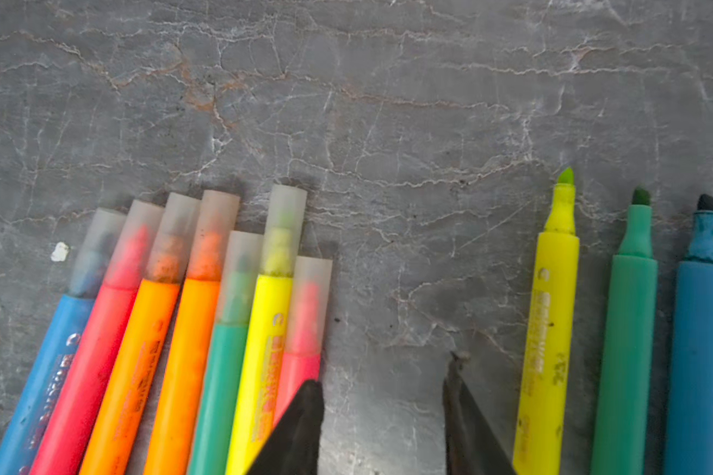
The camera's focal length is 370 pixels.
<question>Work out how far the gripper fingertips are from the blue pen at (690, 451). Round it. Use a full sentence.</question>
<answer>The distance separating the blue pen at (690, 451) from the fingertips is 12 cm.</answer>
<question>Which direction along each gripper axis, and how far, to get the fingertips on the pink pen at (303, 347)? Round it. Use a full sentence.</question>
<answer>Measured from the fingertips in the tool frame, the pink pen at (303, 347) lies 3 cm to the left, 3 cm down and 4 cm forward.</answer>
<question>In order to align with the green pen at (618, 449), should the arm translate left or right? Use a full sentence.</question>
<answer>To bring the tool in line with the green pen at (618, 449), nudge it right.</answer>
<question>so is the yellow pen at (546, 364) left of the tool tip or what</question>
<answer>Nope</answer>
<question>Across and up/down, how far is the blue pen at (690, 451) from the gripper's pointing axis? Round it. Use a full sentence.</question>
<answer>To line the gripper up with the blue pen at (690, 451) in its own frame, it should move 11 cm to the right and 4 cm down.</answer>
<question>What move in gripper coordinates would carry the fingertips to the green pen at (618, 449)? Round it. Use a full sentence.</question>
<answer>In gripper coordinates, the offset from the fingertips to the green pen at (618, 449) is 8 cm to the right, 5 cm down and 1 cm forward.</answer>
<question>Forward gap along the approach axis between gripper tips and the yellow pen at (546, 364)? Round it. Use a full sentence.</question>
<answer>Only counting the approach direction, the yellow pen at (546, 364) is forward of the fingertip plane by 3 cm.</answer>
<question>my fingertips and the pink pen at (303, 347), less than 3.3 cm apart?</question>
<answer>Nope</answer>
